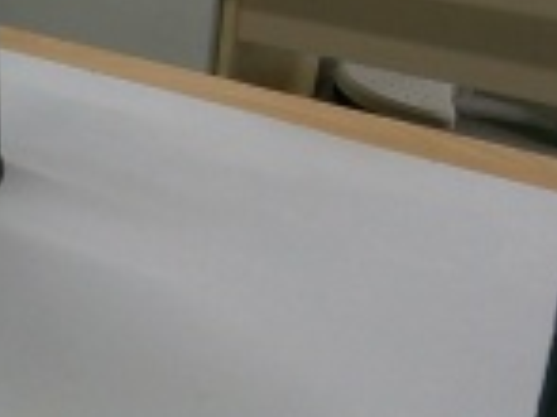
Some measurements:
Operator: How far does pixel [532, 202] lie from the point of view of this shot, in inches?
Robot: 16.1in
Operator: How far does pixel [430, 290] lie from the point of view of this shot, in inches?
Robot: 12.9in
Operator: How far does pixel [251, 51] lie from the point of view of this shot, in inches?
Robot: 67.9in
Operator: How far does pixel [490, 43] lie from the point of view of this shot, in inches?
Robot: 57.3in
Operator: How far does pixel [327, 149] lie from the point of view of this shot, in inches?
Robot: 17.2in
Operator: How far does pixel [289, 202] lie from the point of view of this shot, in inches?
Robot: 14.9in
